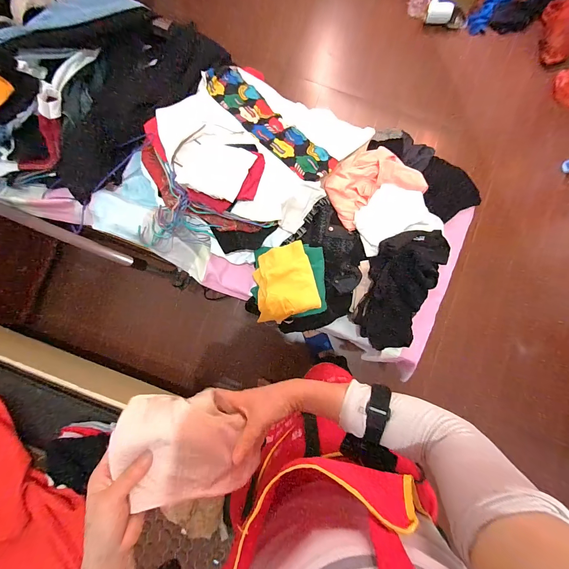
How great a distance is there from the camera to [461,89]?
1363 mm

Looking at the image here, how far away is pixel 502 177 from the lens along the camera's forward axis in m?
1.252

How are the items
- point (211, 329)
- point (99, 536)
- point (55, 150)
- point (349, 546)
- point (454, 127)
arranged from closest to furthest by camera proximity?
point (349, 546), point (99, 536), point (55, 150), point (211, 329), point (454, 127)

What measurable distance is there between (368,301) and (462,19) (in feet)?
5.021

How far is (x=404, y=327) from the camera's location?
730mm

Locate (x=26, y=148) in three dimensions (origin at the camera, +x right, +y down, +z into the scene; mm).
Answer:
(-719, -381, 794)

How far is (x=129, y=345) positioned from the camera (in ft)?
3.953

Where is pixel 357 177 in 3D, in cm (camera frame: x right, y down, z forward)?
(19.8, -29.2, 77.3)

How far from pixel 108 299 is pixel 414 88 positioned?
1.753m

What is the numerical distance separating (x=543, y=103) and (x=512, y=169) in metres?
0.354

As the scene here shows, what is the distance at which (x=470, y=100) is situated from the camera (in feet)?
4.481

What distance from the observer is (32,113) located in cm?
74.6

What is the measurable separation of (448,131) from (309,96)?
0.692 meters

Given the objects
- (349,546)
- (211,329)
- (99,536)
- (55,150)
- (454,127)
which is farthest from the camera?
(454,127)

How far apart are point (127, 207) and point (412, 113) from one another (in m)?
1.387

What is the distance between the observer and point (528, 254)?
1251mm

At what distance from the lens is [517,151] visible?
4.333ft

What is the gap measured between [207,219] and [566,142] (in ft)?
5.425

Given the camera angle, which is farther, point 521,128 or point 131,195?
point 521,128

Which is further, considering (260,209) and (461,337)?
(461,337)

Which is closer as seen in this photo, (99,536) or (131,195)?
(99,536)

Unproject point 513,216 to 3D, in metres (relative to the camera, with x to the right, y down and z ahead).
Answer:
(0.998, -0.295, 1.243)

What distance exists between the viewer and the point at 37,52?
735 millimetres
